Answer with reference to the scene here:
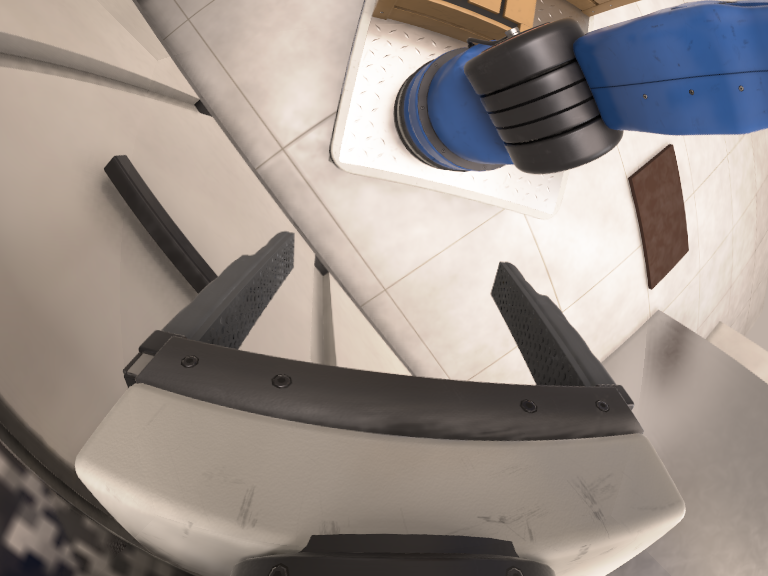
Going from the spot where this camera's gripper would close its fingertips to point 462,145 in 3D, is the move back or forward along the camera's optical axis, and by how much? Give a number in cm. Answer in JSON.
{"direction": "forward", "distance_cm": 20.6}

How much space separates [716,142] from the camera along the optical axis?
3.342 feet

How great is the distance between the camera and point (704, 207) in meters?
1.15

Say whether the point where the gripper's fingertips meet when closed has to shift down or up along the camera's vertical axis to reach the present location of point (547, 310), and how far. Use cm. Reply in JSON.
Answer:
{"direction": "down", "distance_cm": 2.6}

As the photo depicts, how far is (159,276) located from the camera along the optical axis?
8.83 inches

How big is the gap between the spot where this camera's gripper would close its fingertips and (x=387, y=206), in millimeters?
731

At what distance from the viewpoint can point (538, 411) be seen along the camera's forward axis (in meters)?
0.07

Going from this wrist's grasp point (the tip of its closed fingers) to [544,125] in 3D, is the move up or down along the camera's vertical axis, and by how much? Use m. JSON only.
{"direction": "up", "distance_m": 0.133}

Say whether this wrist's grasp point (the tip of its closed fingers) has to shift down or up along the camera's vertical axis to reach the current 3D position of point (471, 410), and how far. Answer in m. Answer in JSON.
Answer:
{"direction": "down", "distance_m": 0.043}

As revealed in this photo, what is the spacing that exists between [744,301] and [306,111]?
10.930 feet

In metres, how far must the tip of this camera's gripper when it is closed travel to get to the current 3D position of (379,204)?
0.73

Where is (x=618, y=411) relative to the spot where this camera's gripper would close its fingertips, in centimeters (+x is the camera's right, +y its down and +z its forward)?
(5.6, 4.9, -13.6)

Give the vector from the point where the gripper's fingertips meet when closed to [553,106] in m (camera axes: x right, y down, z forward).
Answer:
(0.143, -0.146, 0.034)

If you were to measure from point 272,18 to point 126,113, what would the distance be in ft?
2.04

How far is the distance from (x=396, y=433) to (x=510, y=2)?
65.8 centimetres

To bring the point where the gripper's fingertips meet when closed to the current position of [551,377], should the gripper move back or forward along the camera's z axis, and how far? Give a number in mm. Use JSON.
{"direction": "back", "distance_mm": 85}

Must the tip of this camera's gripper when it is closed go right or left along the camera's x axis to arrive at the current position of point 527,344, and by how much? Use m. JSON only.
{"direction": "right", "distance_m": 0.061}

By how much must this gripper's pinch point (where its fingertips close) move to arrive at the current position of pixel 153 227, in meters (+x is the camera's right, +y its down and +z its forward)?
(-0.190, -0.033, 0.012)

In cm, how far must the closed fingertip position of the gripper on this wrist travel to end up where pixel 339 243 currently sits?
73.7

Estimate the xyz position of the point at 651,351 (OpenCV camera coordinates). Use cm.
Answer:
(123.6, 29.3, 119.0)
